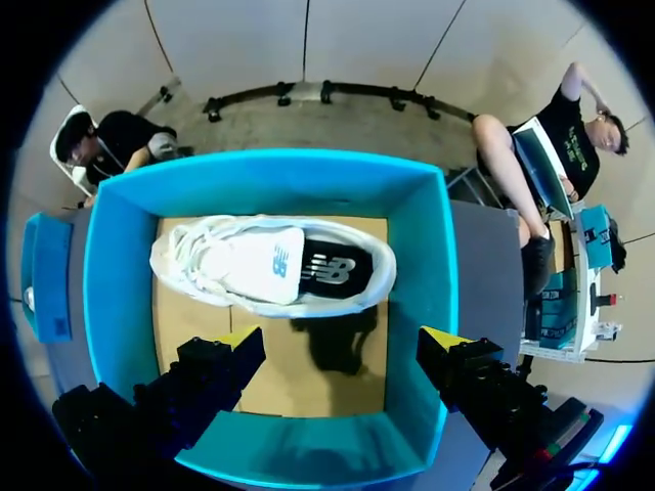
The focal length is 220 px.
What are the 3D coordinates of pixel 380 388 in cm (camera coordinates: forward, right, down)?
(25.6, 5.5, 19.2)

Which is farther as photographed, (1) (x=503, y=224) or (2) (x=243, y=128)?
(2) (x=243, y=128)

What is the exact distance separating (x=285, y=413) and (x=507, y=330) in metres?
0.415

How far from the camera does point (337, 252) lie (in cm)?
23.3

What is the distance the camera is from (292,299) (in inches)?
6.83

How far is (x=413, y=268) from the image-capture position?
215mm

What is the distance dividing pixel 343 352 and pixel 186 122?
179.8 centimetres

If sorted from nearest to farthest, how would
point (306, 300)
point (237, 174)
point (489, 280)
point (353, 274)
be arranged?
point (237, 174)
point (306, 300)
point (353, 274)
point (489, 280)

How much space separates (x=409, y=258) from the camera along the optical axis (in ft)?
0.739

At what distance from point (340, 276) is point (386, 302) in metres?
0.088

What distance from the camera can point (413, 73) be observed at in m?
1.059

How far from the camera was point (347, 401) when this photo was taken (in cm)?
24.7

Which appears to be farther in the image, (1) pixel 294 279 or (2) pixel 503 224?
(2) pixel 503 224

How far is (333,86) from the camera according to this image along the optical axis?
50.82 inches

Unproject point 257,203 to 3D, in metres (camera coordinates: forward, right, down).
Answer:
(0.233, -0.098, -0.057)

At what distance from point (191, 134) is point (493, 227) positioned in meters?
1.712

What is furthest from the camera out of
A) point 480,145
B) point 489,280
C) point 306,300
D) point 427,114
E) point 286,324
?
point 427,114

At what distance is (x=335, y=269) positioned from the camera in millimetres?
231

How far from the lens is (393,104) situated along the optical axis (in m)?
1.305

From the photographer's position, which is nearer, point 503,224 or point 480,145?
point 503,224

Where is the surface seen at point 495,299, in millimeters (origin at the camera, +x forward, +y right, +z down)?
(313, 282, 87)

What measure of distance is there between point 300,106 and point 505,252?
4.776 feet

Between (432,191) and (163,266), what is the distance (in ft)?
0.959
